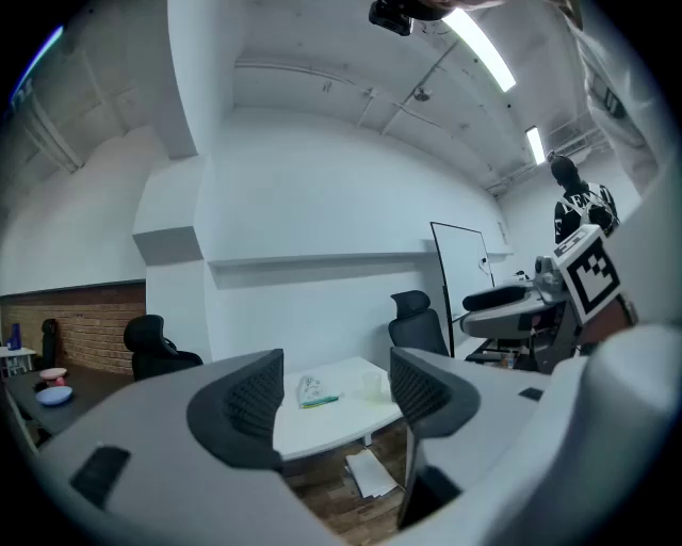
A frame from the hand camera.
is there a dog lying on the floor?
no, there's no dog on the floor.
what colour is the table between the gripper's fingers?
white
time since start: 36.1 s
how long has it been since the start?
36.1 seconds
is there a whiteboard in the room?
yes, there's a whiteboard standing near the wall.
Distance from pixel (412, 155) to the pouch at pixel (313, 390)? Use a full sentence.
Measured point to point, the pouch at pixel (313, 390) and pixel (412, 155) are 2523 mm apart.
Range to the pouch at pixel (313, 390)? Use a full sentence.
The distance between the lens and the pouch at pixel (313, 390) is 599 mm.
